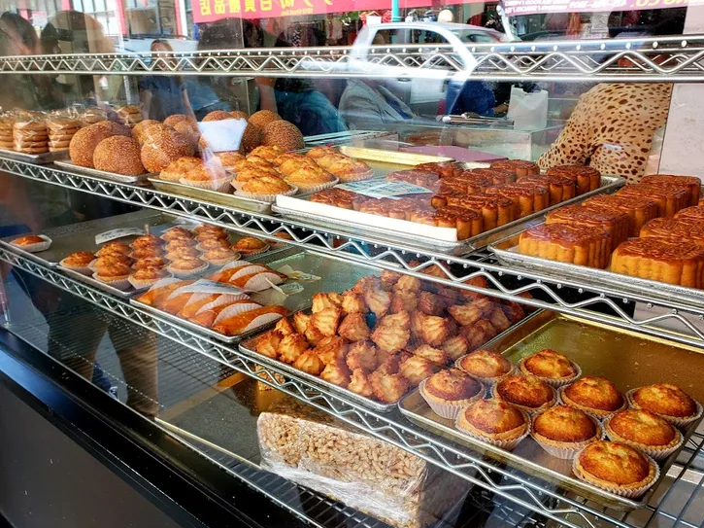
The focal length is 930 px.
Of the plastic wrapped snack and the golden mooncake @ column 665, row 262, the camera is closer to the golden mooncake.
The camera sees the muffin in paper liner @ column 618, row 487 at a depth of 81cm.
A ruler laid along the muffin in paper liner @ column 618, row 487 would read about 7cm.
